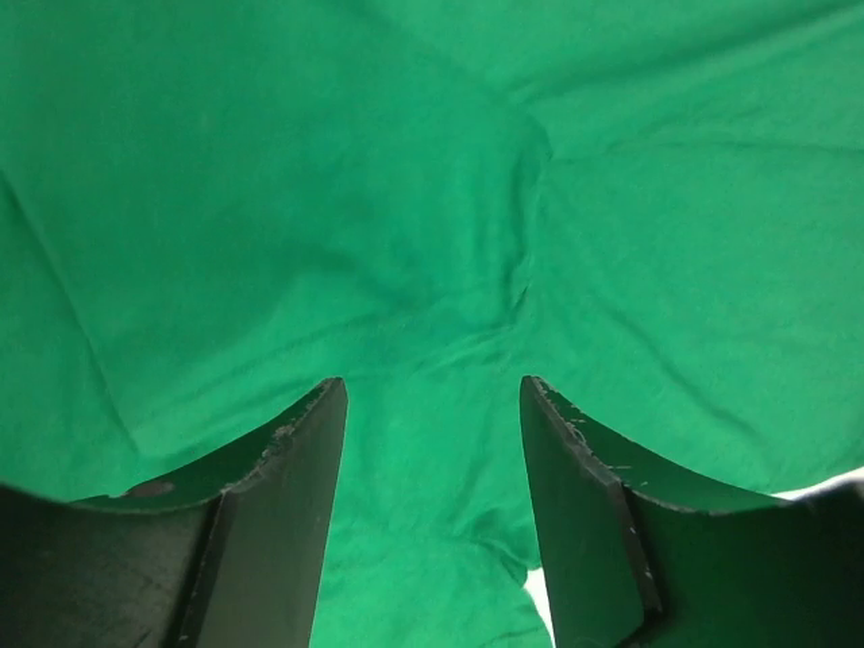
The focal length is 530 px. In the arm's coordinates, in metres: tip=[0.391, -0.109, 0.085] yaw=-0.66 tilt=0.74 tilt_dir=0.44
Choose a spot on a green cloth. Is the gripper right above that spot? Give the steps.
Green cloth: at (427, 201)
Going straight down, the gripper lands at: (367, 336)
Offset right in the picture: about 0.025 m
Offset up in the picture: about 0.051 m
Picture right, in the arm's axes = (cos(yaw), sin(yaw)) = (cos(-0.66), sin(-0.66)) = (0.790, -0.613)
Picture up, in the arm's axes = (-sin(yaw), cos(yaw)) = (0.613, 0.790)
Move = offset right * picture right + offset up * picture up = 0.025 * (0.790, -0.613) + 0.051 * (0.613, 0.790) = (0.051, 0.025) m
New position = tip + move = (0.391, -0.109) + (0.051, 0.025) = (0.442, -0.084) m
Distance to move = sqrt(0.051^2 + 0.025^2) = 0.057 m
Lined up (within 0.02 m)? 0.057 >= 0.02, so no
